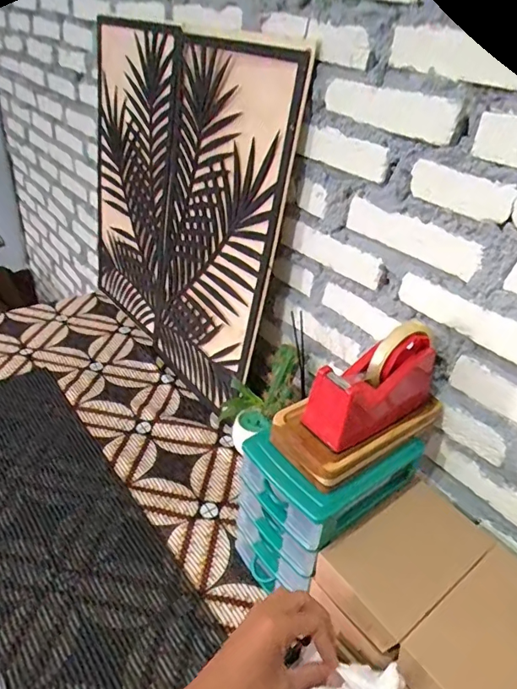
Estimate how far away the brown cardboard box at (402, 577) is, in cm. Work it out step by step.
Edge pixels: (450, 502), (343, 614)
Physical size ≈ 17.3 cm
Size in pixels = √((450 − 343)² + (614 − 502)²) = 155 px
Focal length ≈ 480 px
Distance from the camera = focal length × physical size ÷ size in pixels = 480 × 17.3 ÷ 155 = 53.6 cm
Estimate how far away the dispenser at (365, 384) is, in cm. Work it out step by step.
Edge pixels: (302, 424), (435, 351)
Physical size ≈ 17.1 cm
Size in pixels = √((435 − 302)² + (424 − 351)²) = 152 px
Distance from the camera = focal length × physical size ÷ size in pixels = 480 × 17.1 ÷ 152 = 54.0 cm
